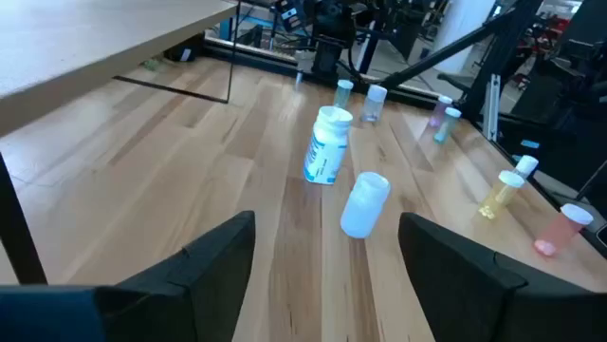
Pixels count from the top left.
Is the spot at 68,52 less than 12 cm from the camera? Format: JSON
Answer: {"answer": false}
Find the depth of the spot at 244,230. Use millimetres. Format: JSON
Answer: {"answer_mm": 89}
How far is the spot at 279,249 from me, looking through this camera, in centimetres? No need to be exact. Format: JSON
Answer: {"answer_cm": 27}
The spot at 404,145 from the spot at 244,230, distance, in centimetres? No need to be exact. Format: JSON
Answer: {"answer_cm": 48}
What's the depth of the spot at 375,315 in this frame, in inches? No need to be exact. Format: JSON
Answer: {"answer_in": 9}
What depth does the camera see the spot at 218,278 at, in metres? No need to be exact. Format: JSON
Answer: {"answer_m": 0.07}
